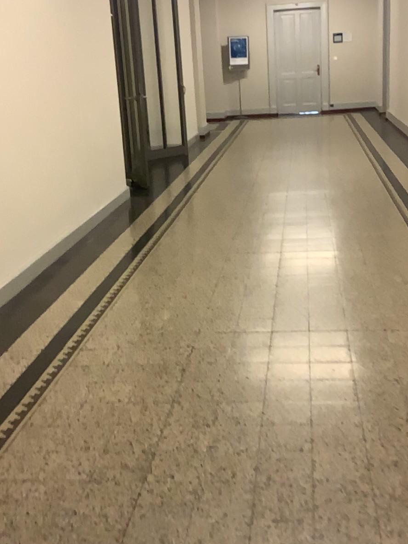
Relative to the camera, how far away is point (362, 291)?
4.41 metres

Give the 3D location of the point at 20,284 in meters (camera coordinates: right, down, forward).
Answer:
(-1.24, 0.08, 5.00)

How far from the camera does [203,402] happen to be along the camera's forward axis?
3.22 meters

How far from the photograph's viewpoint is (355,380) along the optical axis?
3.31 metres

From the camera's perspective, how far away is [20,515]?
8.23 ft

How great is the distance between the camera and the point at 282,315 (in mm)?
4134

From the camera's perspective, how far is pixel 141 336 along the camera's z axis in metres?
3.97

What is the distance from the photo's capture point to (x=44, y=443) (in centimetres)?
296

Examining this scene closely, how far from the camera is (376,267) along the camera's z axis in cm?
481

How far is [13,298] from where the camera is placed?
477 centimetres

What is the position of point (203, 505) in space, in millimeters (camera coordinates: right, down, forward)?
(-1, 775, 2497)

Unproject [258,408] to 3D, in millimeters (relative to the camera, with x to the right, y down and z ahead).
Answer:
(232, 574, 3126)
